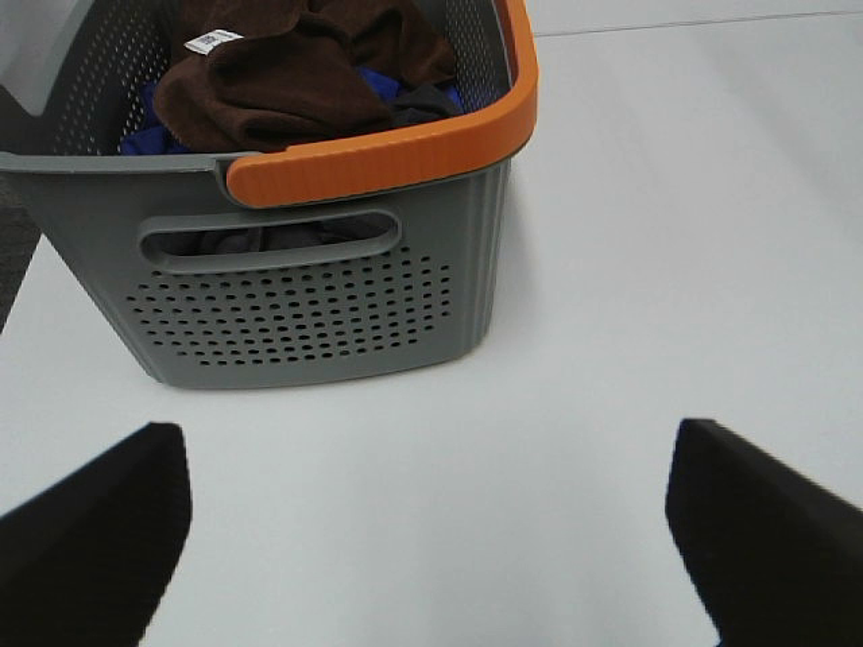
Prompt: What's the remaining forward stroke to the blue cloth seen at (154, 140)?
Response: 14.0 in

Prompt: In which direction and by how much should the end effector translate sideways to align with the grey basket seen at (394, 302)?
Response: left: 0.6 in

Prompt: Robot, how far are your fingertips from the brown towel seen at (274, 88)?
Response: 13.5 in

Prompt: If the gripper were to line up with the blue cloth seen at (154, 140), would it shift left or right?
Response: left

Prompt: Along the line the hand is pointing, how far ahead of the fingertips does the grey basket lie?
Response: 9.5 in

